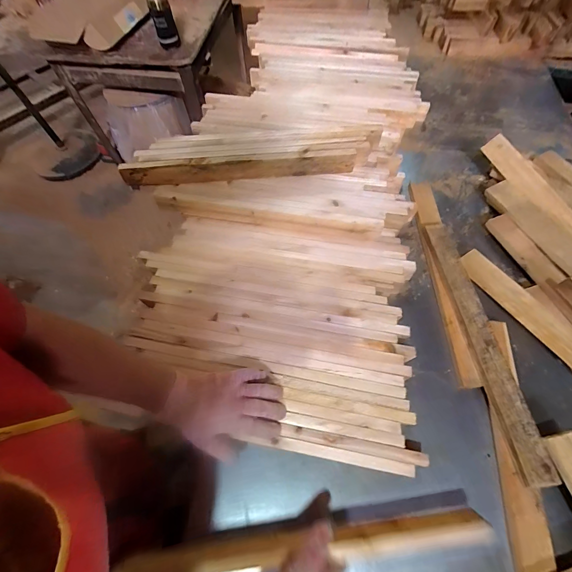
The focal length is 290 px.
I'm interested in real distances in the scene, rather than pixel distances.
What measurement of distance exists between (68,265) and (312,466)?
2.015 m

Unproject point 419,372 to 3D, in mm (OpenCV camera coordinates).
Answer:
(255, 165, 556)

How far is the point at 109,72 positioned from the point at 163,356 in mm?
1358

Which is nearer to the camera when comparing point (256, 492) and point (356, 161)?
point (256, 492)

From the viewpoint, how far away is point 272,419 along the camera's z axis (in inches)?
18.11

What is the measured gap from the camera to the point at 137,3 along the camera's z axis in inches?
45.44

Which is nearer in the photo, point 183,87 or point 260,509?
point 260,509

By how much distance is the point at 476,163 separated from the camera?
0.802 m

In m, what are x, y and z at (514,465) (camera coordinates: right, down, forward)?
(0.366, 0.287, 0.466)

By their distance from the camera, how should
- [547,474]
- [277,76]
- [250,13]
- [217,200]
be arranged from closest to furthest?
1. [547,474]
2. [217,200]
3. [277,76]
4. [250,13]

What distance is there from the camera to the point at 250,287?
592mm

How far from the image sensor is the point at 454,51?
1076 mm

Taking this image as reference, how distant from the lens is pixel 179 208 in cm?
67.4

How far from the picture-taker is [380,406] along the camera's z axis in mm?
486

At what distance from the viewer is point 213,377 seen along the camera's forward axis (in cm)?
48.3

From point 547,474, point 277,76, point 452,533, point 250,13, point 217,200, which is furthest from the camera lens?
point 250,13

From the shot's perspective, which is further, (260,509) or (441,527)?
(260,509)

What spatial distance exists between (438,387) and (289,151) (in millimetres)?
564

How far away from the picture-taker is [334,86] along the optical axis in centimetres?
92.0

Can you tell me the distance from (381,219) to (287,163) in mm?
235

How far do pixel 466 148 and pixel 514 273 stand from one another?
0.422 metres

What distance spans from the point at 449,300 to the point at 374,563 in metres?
0.470

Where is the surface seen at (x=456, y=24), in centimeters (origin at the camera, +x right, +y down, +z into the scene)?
(63.0, -96.6, 107.9)
